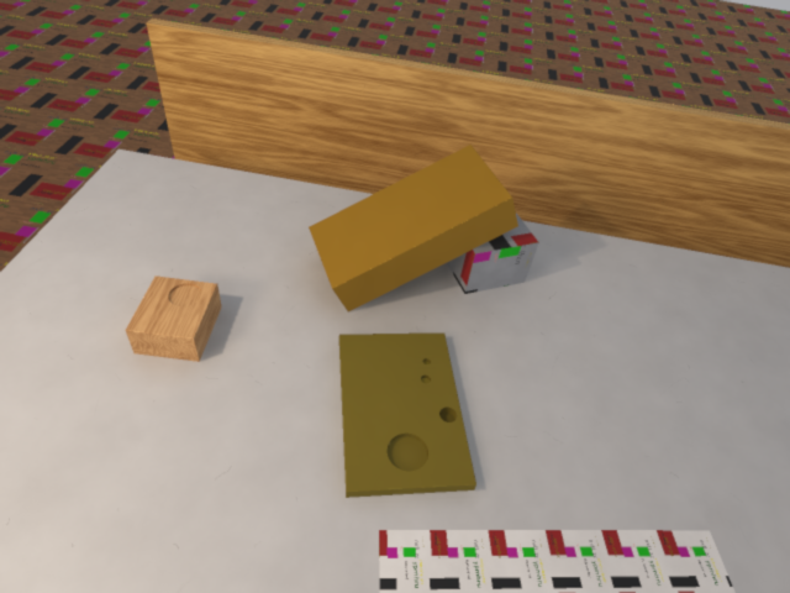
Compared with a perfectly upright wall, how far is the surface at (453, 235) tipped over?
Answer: approx. 1 degree
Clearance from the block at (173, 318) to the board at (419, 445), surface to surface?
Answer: approx. 14 centimetres
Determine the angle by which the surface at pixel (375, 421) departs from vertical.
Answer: approx. 90 degrees
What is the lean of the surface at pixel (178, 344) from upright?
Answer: approx. 0 degrees
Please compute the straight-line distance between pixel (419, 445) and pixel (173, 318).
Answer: approx. 27 centimetres
